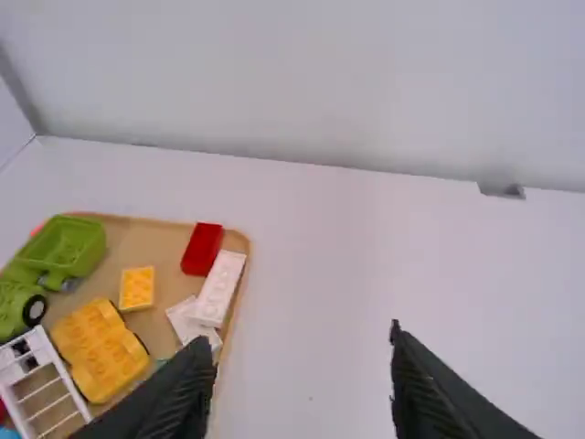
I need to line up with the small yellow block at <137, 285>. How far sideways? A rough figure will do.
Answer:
It's 17 cm left.
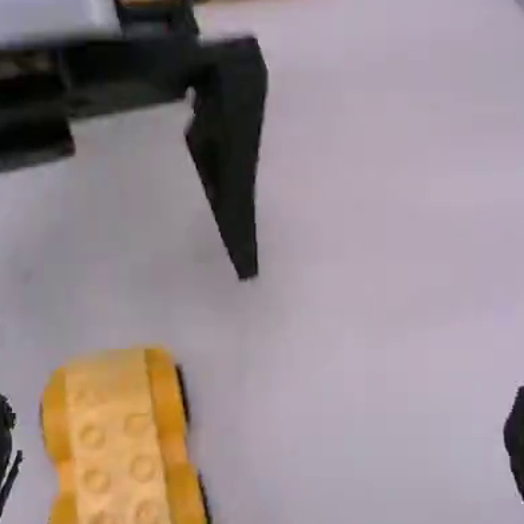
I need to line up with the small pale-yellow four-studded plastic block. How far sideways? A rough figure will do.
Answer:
It's 6 cm left.
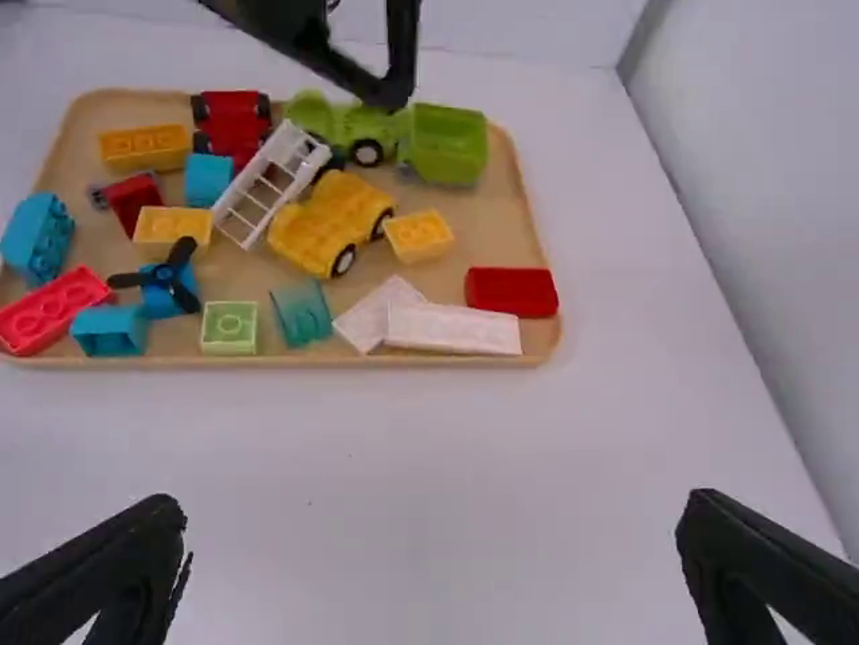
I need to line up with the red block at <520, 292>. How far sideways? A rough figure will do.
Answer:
It's 6 cm right.
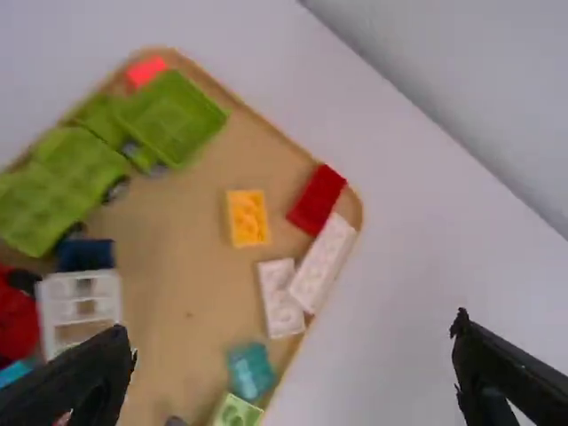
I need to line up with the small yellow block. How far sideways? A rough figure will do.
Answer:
It's 4 cm left.
